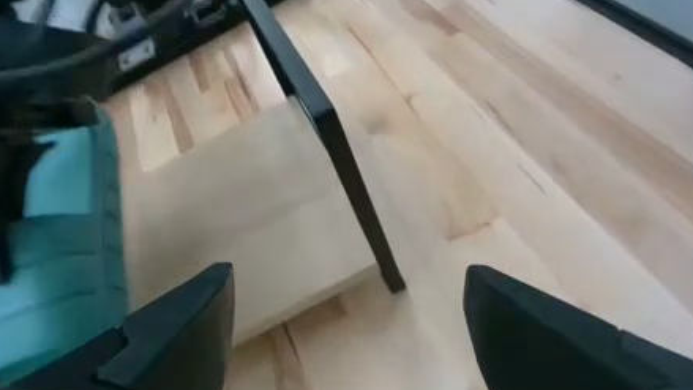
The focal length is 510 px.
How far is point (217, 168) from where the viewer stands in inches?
17.57

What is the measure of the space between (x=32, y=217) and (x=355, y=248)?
0.203 m

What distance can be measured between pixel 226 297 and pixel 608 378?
0.062 meters

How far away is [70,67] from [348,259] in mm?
208

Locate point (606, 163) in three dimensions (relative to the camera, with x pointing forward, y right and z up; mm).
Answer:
(410, 199, 24)

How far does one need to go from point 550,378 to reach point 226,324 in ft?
0.182

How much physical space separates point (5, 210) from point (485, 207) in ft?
1.081

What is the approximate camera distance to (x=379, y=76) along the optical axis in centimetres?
55.1

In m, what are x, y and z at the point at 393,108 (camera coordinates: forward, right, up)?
(0.515, 0.046, 0.086)

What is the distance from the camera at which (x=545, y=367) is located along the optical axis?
7.9 cm

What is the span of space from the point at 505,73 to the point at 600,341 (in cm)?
46.6

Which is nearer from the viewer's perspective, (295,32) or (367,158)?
(367,158)

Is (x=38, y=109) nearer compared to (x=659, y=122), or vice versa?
(x=38, y=109)

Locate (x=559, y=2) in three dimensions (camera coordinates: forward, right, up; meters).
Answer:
(0.550, 0.220, 0.200)

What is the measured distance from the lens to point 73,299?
274 mm

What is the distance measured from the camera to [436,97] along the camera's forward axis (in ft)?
1.671

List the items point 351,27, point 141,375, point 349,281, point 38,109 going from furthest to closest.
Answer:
point 351,27
point 349,281
point 38,109
point 141,375

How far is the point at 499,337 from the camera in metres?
0.093

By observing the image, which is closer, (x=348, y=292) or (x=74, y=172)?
(x=74, y=172)

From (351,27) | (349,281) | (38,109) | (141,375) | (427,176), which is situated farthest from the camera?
(351,27)

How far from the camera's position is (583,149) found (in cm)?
42.4

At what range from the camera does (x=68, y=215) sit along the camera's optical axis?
28.7cm

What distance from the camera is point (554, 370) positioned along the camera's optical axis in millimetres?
77
